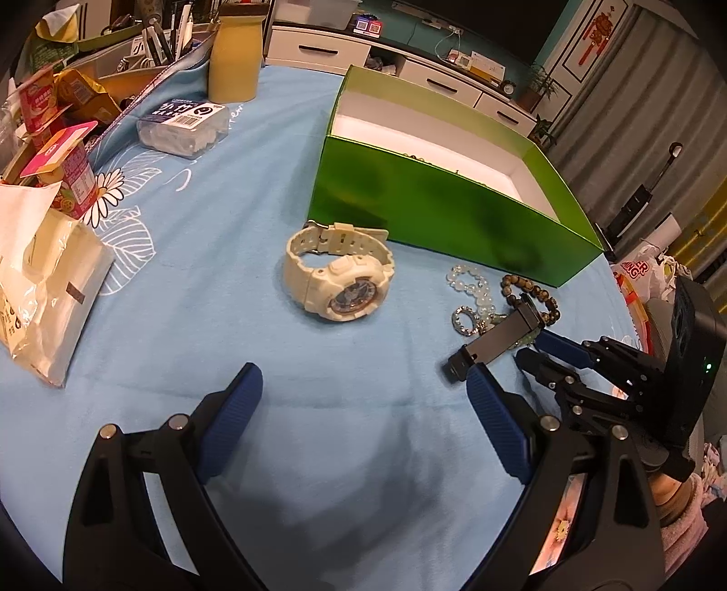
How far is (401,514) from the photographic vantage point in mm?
114

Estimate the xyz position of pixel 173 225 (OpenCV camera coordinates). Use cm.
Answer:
(-13.3, -4.4, 16.0)

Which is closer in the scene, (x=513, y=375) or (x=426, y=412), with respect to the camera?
(x=426, y=412)

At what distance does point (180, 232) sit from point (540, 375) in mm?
272

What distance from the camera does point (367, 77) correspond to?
258 mm

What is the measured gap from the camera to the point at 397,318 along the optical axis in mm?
179

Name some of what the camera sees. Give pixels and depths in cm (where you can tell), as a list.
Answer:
- white watch [336, 277]: 13.7 cm
- paper bag [46, 272]
- clear plastic case [181, 127]
- green box [435, 213]: 18.6 cm
- yellow jar [236, 59]

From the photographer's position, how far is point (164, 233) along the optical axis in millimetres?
155

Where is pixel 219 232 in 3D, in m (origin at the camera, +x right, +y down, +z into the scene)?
(-0.098, -0.038, 0.170)

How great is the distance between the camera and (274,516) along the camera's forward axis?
0.098 metres

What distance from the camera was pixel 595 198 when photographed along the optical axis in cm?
168.6

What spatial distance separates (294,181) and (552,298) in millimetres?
271

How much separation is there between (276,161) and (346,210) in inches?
3.77

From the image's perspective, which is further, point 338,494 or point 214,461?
point 338,494

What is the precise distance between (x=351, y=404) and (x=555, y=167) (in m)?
2.975

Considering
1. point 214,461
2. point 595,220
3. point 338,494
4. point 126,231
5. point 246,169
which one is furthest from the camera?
point 595,220

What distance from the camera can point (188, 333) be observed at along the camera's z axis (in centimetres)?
13.2

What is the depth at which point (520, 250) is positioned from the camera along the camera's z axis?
21.3 centimetres
